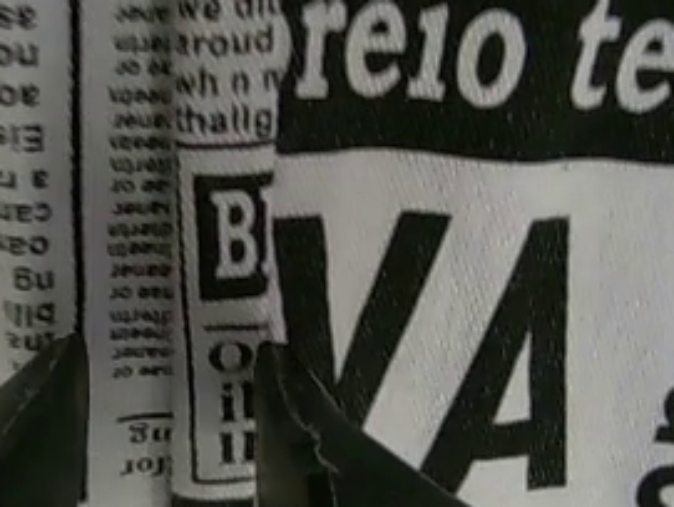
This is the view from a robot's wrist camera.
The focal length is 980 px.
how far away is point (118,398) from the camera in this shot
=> It's about 6.0 inches away.
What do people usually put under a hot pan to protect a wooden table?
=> A trivet or heatproof mat
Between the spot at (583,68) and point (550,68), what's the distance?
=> ~0.2 inches
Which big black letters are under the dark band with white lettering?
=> The letters VA
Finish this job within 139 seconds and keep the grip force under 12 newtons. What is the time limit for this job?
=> 139 seconds
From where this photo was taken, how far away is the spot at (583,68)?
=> Depth: 5.7 inches.
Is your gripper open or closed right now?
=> It is open, with a gap between the two fingers.
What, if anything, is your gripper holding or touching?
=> Its fingertips look to be at or against newspaper-print fabric, but a firm grip isn't clear.
